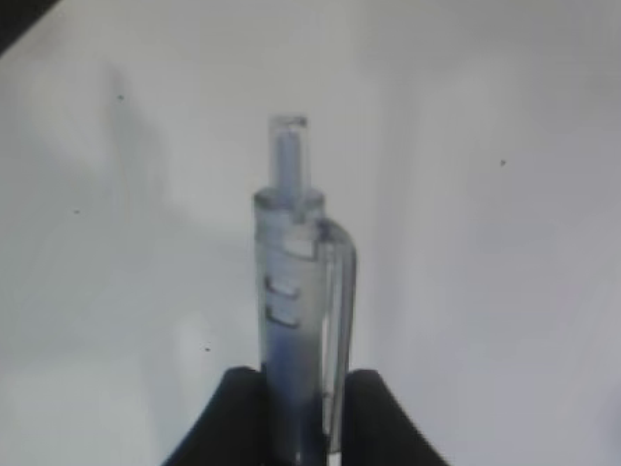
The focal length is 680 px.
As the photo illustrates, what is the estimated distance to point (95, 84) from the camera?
228 mm

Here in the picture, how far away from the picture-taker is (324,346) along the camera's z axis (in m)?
0.108

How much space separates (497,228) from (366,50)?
7.2 centimetres

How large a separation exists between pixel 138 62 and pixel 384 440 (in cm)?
17.2

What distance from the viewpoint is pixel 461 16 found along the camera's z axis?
223mm

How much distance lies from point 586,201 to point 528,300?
0.121 feet

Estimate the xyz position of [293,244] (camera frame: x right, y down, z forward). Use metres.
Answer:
(-0.002, 0.002, 0.099)

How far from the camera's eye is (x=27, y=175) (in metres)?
0.231

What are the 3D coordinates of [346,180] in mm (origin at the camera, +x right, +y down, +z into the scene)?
(12, -17, 227)

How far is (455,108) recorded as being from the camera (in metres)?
0.225

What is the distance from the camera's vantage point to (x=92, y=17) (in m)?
0.227

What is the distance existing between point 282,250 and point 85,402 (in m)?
0.163

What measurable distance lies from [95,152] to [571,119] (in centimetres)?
15.6

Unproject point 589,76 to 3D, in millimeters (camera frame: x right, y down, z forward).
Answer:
(89, -50, 224)

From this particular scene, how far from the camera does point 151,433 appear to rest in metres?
0.234

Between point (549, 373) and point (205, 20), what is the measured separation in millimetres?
162

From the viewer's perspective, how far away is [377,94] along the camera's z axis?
225 millimetres

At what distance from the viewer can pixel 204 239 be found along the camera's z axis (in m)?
0.230
